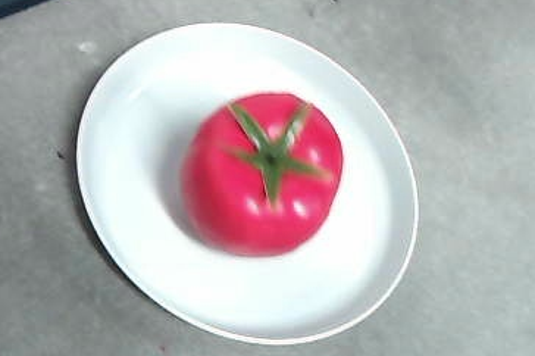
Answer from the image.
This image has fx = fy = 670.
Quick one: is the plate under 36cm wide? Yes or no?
yes

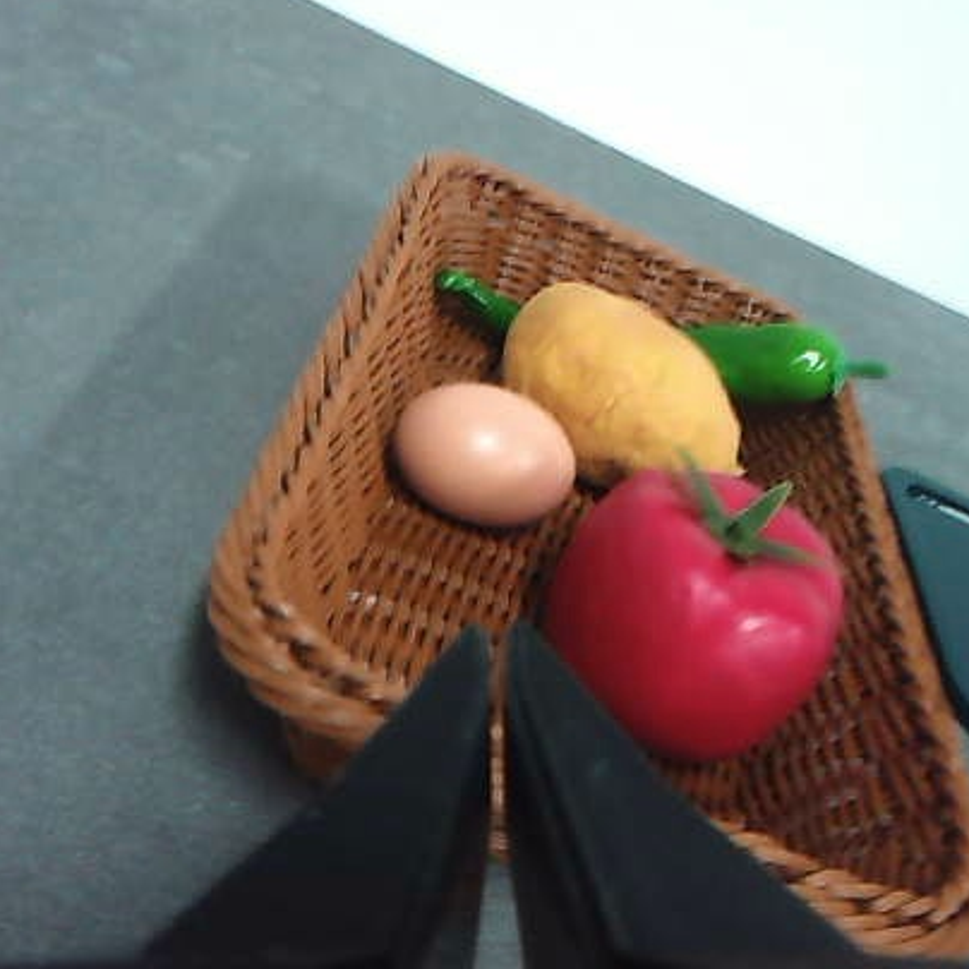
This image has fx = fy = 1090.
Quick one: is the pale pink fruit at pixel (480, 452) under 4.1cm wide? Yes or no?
no

